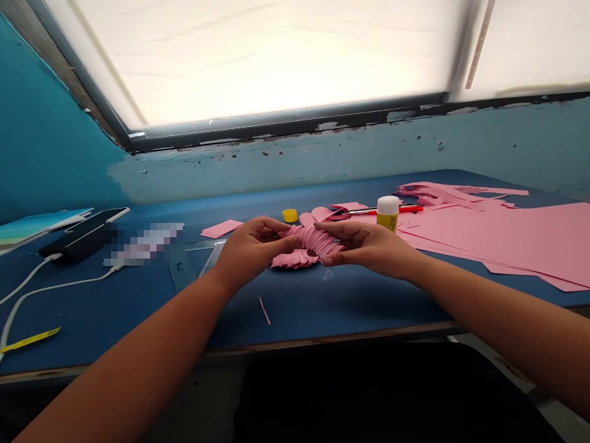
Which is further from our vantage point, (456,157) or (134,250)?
(456,157)

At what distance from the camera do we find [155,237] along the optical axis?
1.664 feet

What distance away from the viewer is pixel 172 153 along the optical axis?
71.9 centimetres

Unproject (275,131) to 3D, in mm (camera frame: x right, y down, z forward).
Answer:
(-58, -360, 677)

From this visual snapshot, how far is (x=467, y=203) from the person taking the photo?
448 mm

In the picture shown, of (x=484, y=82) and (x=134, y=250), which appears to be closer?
(x=134, y=250)

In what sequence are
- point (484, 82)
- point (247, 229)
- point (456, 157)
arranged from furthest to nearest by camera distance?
1. point (456, 157)
2. point (484, 82)
3. point (247, 229)

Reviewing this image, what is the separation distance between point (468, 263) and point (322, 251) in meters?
0.207

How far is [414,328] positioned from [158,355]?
0.797ft

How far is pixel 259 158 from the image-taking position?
73.2 cm

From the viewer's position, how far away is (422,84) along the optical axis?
1.940 ft

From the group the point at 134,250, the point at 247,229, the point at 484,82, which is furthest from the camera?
the point at 484,82

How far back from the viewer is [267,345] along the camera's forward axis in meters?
0.239

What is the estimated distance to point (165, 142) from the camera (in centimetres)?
69.8

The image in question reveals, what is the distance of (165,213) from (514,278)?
826mm

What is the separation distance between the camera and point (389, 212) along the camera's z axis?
0.304 m

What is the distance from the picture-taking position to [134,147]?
2.320 feet

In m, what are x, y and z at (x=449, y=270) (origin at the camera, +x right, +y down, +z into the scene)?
(0.147, 0.061, 0.204)

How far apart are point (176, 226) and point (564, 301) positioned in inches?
25.53

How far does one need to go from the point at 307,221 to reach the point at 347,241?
0.199 metres

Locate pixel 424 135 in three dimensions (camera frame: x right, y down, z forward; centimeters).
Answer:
(41.9, -36.6, 69.7)

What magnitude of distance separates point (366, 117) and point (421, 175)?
1.146 feet

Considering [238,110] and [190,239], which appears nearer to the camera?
[190,239]
